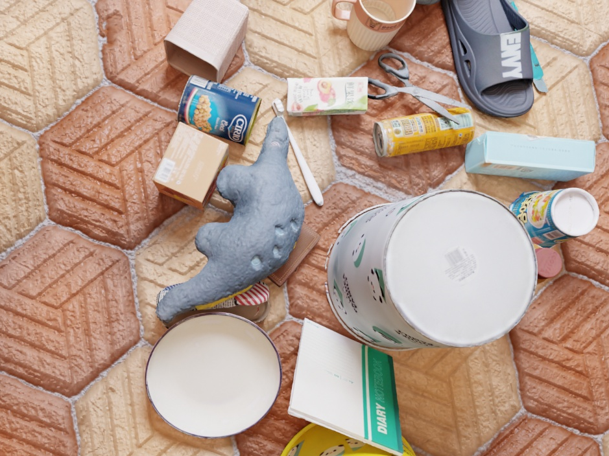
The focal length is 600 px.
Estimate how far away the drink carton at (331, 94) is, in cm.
91.2
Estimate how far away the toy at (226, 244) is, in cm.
83.8
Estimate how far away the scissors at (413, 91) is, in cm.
91.3
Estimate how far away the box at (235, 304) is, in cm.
85.5
